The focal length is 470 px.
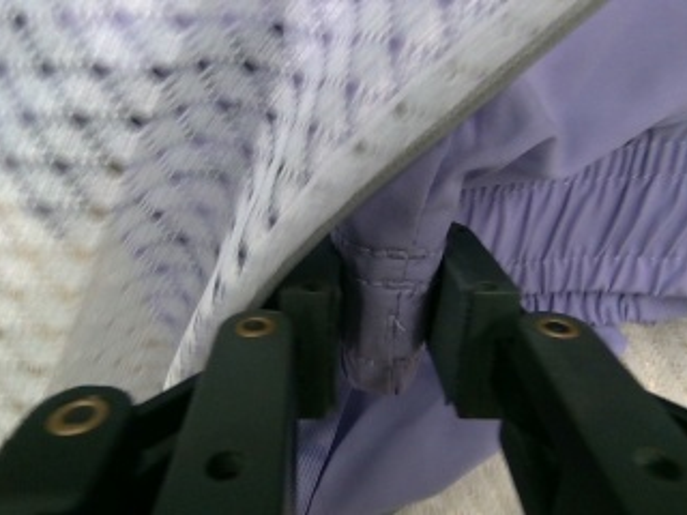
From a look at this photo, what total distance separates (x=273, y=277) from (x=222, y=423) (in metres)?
0.033

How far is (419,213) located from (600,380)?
0.128ft

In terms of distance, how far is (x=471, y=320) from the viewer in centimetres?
7.6

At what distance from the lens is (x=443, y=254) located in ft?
0.291

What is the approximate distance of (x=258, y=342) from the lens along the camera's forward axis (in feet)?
0.223

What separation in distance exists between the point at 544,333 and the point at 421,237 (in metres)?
0.027

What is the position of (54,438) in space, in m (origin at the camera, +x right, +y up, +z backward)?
(-0.033, -0.021, -0.053)

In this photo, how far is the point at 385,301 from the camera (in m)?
0.087

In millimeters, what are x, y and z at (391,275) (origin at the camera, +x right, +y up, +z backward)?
(9, -3, -86)

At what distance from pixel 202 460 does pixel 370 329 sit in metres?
0.046

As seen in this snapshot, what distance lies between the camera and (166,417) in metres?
0.064

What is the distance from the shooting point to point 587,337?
6.7cm

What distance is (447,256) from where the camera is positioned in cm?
8.8

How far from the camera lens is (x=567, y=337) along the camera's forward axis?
0.067 metres

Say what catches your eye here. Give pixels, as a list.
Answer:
- lavender garment [634, 138]
